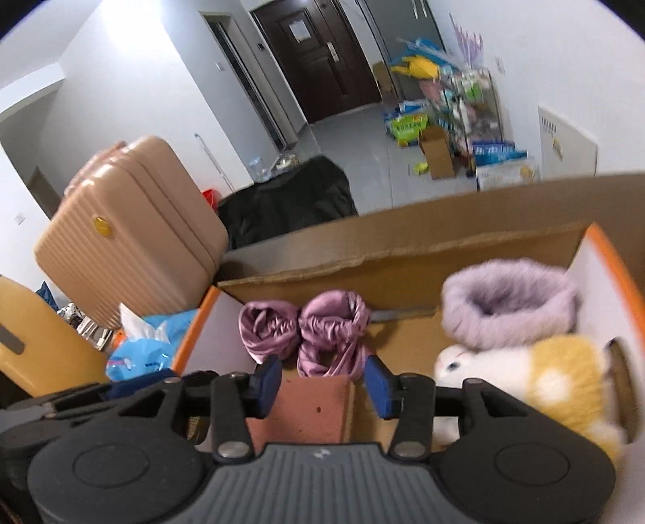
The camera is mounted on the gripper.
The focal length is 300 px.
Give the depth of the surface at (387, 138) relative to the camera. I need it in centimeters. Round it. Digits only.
249

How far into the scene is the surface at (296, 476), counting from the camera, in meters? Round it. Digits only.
0.05

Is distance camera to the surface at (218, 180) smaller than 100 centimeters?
No.

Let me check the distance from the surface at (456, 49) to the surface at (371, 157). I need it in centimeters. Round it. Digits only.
118

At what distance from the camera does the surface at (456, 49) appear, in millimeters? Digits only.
1417

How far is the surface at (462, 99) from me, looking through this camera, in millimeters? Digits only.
1270

